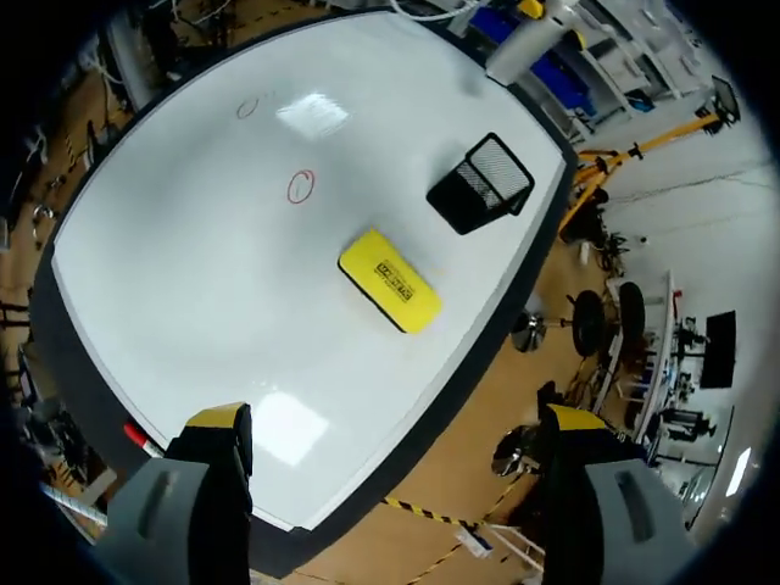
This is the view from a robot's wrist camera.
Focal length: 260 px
After turning the picture upside down, would the yellow eraser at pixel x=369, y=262 end up nearer the top edge than the red circle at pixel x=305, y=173? Format: JSON
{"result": "yes"}
If you swept your eyes down from the top edge of the picture, which of the yellow eraser or the red circle would you come to first? Format: JSON
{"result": "the red circle"}
